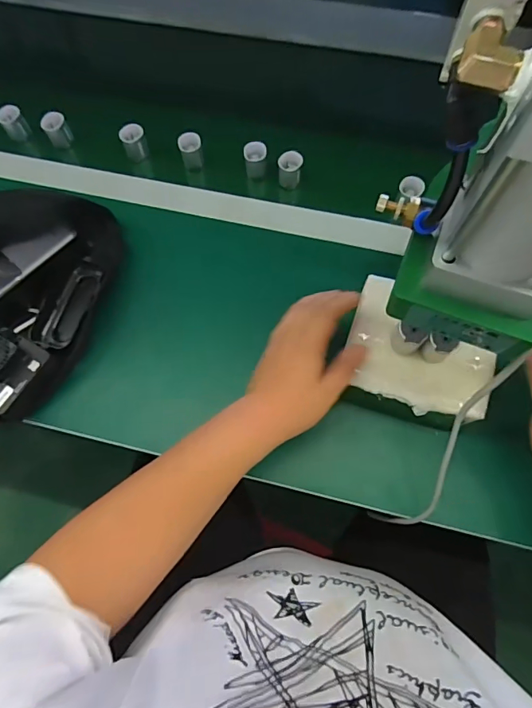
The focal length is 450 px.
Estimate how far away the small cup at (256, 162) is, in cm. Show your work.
Opposite edges: (254, 141), (256, 179)
Physical span ≈ 5.0 cm
Span in the image = √((256 − 254)² + (179 − 141)²) = 38 px
Depth = focal length × physical span ÷ span in the image = 450 × 5.0 ÷ 38 = 59.2 cm
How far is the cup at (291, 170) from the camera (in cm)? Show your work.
Opposite edges: (292, 150), (285, 189)
Physical span ≈ 5.1 cm
Span in the image = √((292 − 285)² + (189 − 150)²) = 40 px
Depth = focal length × physical span ÷ span in the image = 450 × 5.1 ÷ 40 = 57.4 cm
